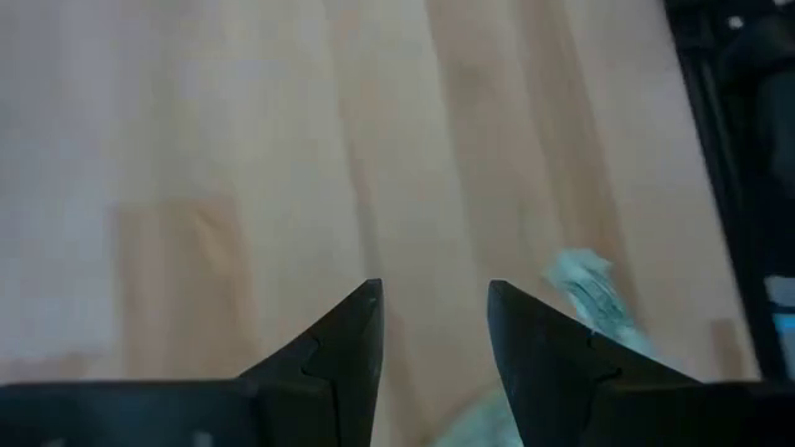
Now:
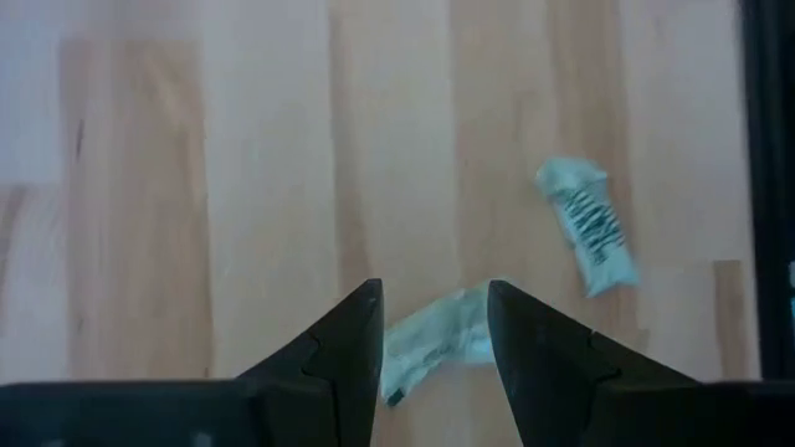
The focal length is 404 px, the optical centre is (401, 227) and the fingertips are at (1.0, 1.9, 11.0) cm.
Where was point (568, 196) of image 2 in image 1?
[577, 284]
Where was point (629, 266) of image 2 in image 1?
[641, 341]
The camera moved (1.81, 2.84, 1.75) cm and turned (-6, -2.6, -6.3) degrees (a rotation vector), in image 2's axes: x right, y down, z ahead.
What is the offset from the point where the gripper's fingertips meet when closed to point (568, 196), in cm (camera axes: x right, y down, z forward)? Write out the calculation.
In image 1: (577, 284)
Lens distortion: small
Corrected for the turn = (577, 284) rotated by (6, 2.6, 6.3) degrees = (592, 262)
Shift in y = 262 - 196 = 66 px
Pixels from centre = 262 - 227 = 35 px
Depth = (focal length * move down - pixels from centre * move ahead) / shift = (404 * 2.84 - 35 * 1.75) / 66 = (1147.36 - 61.25) / 66 = 1086.11 / 66 = 16.5 cm
Right of the camera = (x - centre x) * depth / focal length = (568 - 401) * 16.5 / 404 = 6.8 cm
Down from the camera = (y - centre y) * depth / focal length = (196 - 227) * 16.5 / 404 = -1.3 cm
Offset = (right, down, depth) - fingertips = (6.8, -1.3, 16.5) - (1.0, 1.9, 11.0) = (5.8, -3.2, 5.5) cm
Between the fingers? no
